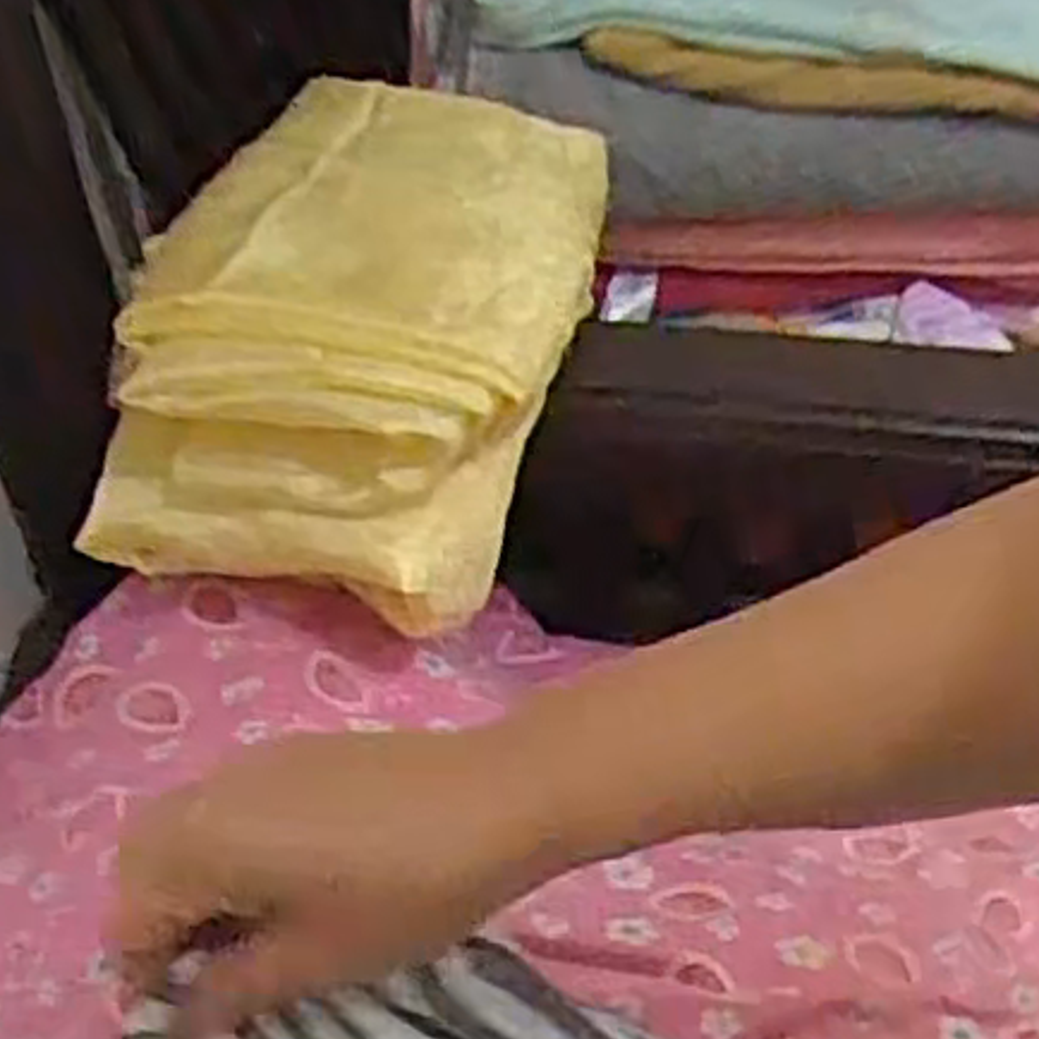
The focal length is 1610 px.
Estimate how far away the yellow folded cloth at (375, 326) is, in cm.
66.3
